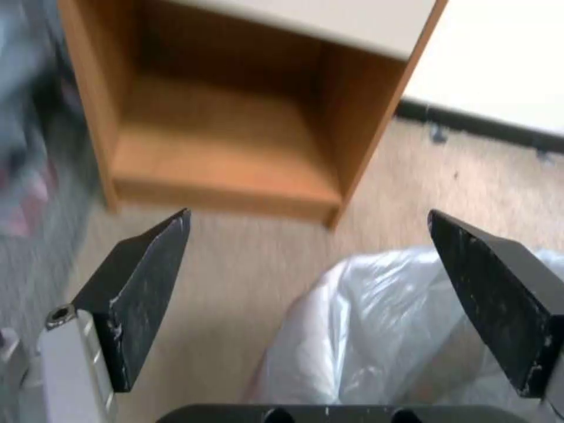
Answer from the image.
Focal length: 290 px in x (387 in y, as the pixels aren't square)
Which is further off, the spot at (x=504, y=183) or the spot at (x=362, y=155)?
The spot at (x=504, y=183)
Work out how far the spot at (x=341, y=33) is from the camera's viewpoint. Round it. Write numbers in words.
Thirty-two centimetres
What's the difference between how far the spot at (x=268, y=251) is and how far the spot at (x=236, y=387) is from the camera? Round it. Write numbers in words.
Eleven centimetres
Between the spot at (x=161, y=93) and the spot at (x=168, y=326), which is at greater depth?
The spot at (x=161, y=93)
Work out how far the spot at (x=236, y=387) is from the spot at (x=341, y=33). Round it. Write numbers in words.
Thirty-six centimetres
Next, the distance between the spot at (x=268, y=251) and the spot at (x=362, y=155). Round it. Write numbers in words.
Twenty centimetres
